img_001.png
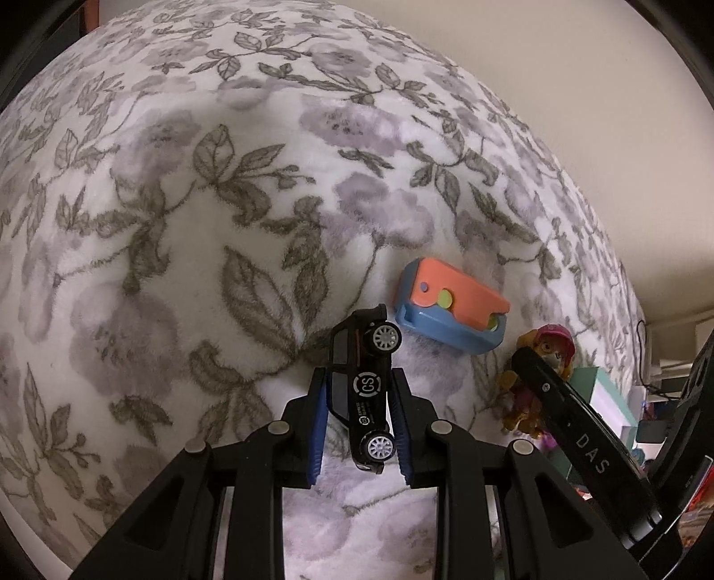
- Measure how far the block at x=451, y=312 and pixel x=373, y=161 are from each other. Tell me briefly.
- They're about 10.8 centimeters apart.
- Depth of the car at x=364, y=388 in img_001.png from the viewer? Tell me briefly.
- Maybe 10.4 centimeters.
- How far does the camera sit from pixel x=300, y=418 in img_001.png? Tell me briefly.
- Pixel x=300, y=418 in img_001.png sits about 8.2 centimeters away.
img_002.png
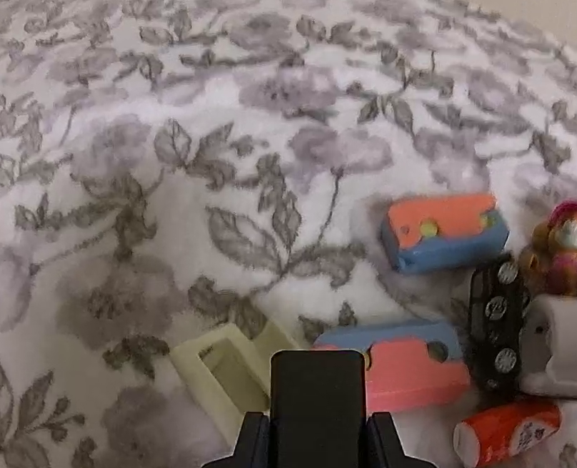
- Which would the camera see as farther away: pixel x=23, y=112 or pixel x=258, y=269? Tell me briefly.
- Pixel x=23, y=112 is deeper.
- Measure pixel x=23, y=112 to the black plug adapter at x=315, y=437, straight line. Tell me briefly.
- About 36.2 centimeters.
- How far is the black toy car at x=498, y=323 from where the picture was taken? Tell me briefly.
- The camera is 18.3 centimeters from the black toy car at x=498, y=323.
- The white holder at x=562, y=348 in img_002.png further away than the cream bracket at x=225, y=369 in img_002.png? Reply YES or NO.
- NO
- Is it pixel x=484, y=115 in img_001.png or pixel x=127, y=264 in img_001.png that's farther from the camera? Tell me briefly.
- Pixel x=484, y=115 in img_001.png lies farther out.
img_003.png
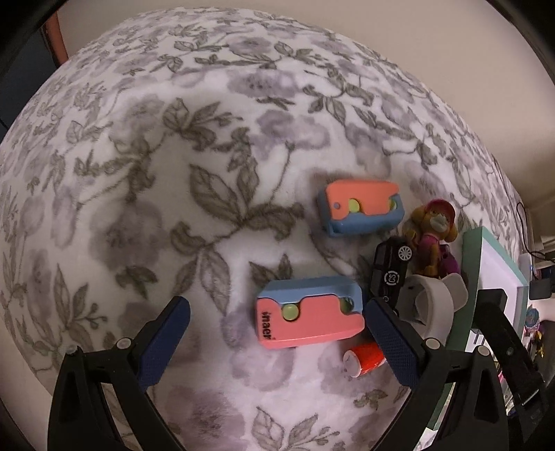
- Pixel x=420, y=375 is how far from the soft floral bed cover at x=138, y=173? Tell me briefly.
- I'd say 21.0 centimeters.
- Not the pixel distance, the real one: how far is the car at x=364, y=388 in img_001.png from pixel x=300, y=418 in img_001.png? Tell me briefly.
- approx 3.1 centimeters
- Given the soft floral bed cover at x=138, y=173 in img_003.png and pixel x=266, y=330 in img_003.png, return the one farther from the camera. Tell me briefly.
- The soft floral bed cover at x=138, y=173 in img_003.png, by depth.
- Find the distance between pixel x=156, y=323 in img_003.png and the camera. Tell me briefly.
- Looks like 8.1 centimeters.
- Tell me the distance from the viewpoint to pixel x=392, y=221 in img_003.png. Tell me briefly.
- It's about 14.6 centimeters away.
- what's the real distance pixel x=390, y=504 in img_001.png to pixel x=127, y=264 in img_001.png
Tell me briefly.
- ~19.0 centimeters
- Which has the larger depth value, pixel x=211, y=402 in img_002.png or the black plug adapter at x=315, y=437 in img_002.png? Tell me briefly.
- My answer is pixel x=211, y=402 in img_002.png.
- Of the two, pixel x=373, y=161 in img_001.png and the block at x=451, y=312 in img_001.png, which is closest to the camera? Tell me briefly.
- the block at x=451, y=312 in img_001.png
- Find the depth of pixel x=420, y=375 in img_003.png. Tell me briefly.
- It's roughly 5.1 centimeters from the lens.
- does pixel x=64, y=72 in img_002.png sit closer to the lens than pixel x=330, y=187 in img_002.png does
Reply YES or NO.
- NO
